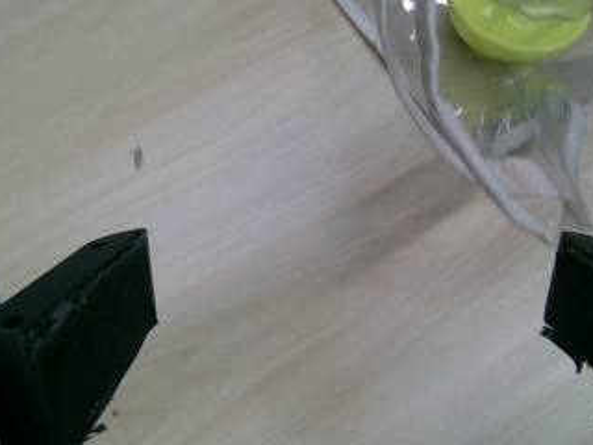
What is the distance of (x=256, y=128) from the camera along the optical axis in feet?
0.86

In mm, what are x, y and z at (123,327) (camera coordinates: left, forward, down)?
(34, 80, 21)

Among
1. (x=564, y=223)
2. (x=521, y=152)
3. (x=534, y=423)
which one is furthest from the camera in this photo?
(x=521, y=152)

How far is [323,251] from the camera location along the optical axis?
0.799 ft

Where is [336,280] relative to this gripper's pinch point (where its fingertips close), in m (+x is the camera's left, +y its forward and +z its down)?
(-0.010, 0.126, 0.027)

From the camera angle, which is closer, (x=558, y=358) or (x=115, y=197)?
(x=558, y=358)

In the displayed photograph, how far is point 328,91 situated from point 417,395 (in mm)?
195

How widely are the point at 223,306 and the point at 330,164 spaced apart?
0.360ft

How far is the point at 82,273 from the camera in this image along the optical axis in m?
0.07

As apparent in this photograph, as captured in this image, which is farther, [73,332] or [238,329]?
[238,329]

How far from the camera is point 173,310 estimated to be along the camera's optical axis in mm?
241

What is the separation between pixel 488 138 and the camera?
9.66 inches

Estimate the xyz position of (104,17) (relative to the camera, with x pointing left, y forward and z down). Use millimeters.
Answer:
(136, 290, -145)

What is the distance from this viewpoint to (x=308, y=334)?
233 millimetres

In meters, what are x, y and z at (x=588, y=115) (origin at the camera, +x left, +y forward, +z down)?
(-0.189, 0.251, -0.069)

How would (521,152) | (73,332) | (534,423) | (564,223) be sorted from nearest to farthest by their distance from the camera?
(73,332) → (564,223) → (534,423) → (521,152)

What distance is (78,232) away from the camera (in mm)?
256

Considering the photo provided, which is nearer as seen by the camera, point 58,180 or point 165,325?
point 165,325

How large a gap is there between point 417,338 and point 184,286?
0.462 ft

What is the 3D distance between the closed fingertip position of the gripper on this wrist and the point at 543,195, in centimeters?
10.0

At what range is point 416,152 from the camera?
0.832ft

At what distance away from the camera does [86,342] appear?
0.07m

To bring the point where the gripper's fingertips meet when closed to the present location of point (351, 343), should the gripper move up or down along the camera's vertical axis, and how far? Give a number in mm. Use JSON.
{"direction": "down", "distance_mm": 63}

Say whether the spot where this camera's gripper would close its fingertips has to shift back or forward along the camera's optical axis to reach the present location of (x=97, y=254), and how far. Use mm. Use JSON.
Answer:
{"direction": "back", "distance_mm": 34}

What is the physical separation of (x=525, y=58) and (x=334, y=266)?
0.544 feet

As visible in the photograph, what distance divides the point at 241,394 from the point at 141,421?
5.8cm

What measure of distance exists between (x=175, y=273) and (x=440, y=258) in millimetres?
160
